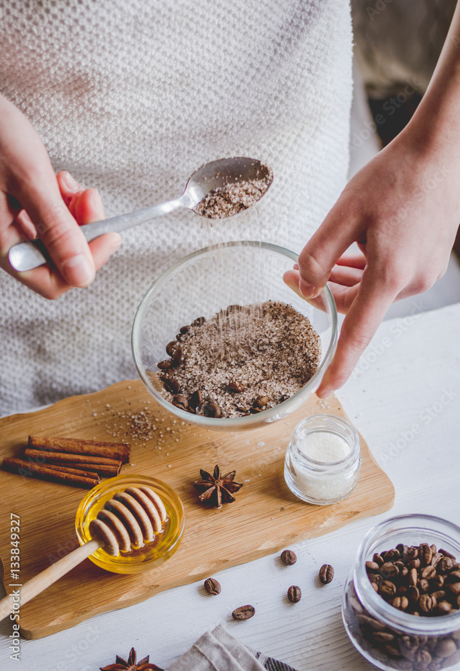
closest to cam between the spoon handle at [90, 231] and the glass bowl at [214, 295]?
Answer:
the spoon handle
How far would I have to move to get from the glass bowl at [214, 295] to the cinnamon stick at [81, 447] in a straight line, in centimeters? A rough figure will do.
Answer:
15 centimeters
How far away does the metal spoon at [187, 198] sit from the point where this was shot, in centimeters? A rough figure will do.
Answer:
59 centimeters
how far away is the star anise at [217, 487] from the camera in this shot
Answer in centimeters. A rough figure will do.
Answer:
58 centimeters
